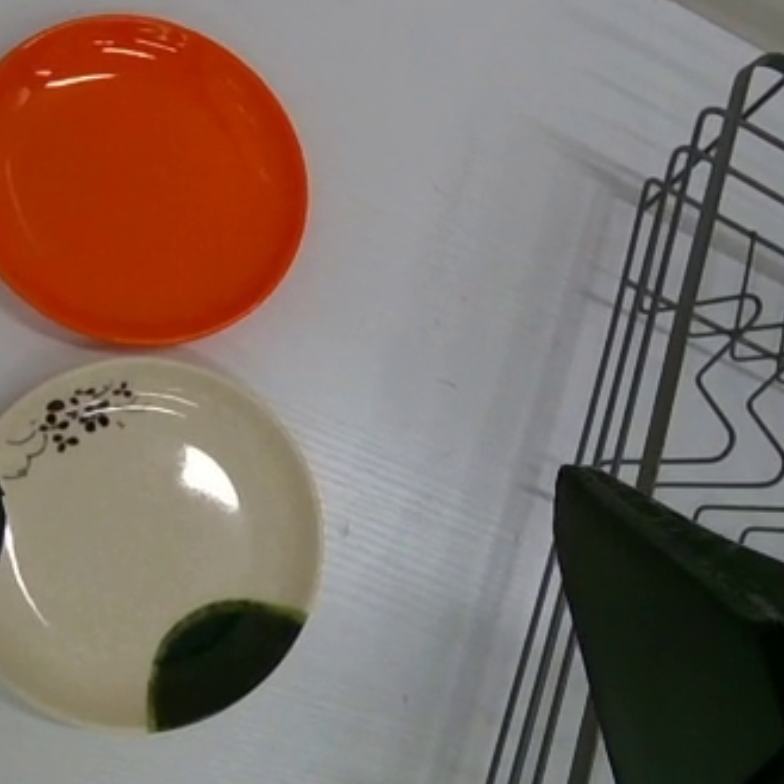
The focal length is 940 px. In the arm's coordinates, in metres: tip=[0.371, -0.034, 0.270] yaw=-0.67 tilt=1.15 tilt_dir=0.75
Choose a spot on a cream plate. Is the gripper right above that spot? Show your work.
Cream plate: at (160, 568)
Where the gripper would land: (95, 561)
Gap right in the image ≈ 0.027 m
Gap up in the image ≈ -0.002 m
Image right, in the arm's axes = (cos(yaw), sin(yaw)) = (cos(-0.67), sin(-0.67)) = (0.784, -0.621)
Image up, in the arm's axes = (-sin(yaw), cos(yaw)) = (0.621, 0.784)
Move = gap right × image right + gap up × image up = 0.027 × (0.784, -0.621) + (-0.002) × (0.621, 0.784) = (0.020, -0.018) m
New position = tip + move = (0.371, -0.034) + (0.020, -0.018) = (0.391, -0.052) m
Length of the move = √(0.020² + (-0.018)²) = 0.027 m
Lined up (within 0.02 m)? 0.027 ≥ 0.02, so no
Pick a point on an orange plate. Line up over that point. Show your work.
Orange plate: at (127, 163)
Where the gripper would land: (95, 561)
Gap right in the image ≈ 0.005 m
Gap up in the image ≈ 0.175 m
Image right, in the arm's axes = (cos(yaw), sin(yaw)) = (cos(-0.67), sin(-0.67)) = (0.784, -0.621)
Image up, in the arm's axes = (-sin(yaw), cos(yaw)) = (0.621, 0.784)
Move = gap right × image right + gap up × image up = 0.005 × (0.784, -0.621) + 0.175 × (0.621, 0.784) = (0.113, 0.134) m
New position = tip + move = (0.371, -0.034) + (0.113, 0.134) = (0.484, 0.100) m
Length of the move = √(0.113² + 0.134²) = 0.175 m
Already lined up (within 0.02 m)? 0.175 ≥ 0.02, so no
